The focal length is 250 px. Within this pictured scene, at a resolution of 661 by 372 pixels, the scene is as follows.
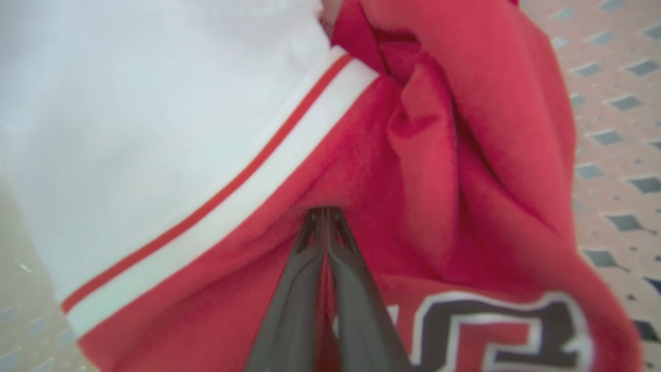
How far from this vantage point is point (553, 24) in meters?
0.175

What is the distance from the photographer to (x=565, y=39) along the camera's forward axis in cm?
17.3
